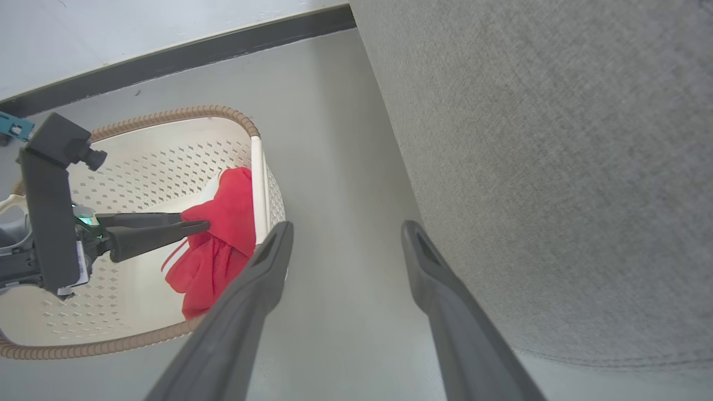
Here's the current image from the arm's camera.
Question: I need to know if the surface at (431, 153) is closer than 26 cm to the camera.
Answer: Yes

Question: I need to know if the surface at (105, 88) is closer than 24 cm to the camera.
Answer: No

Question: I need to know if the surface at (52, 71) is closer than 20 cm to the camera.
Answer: No

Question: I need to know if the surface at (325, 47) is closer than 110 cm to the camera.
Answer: Yes

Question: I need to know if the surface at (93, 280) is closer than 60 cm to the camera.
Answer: Yes

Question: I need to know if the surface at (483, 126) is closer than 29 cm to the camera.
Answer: Yes

